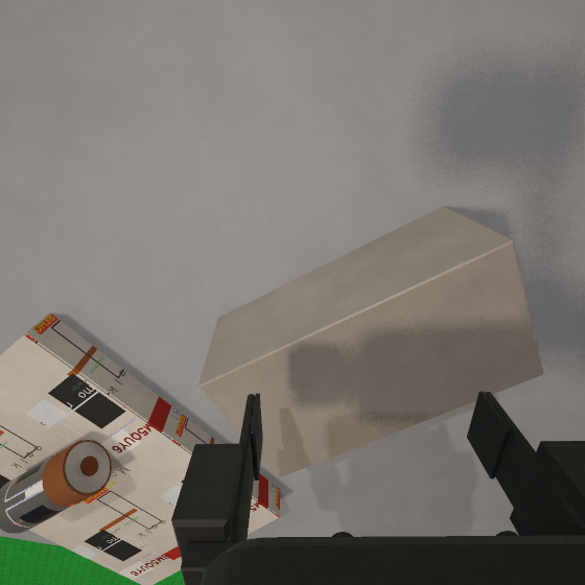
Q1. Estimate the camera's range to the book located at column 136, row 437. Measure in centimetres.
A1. 22.4

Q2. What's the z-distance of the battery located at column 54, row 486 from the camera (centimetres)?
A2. 19.6

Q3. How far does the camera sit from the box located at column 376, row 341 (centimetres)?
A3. 15.1

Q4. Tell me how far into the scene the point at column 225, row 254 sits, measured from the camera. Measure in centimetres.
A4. 19.7

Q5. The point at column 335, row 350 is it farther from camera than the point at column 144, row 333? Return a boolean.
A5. False

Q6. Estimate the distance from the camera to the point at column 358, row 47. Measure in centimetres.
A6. 15.6

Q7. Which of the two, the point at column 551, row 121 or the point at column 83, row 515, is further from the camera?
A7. point at column 83, row 515

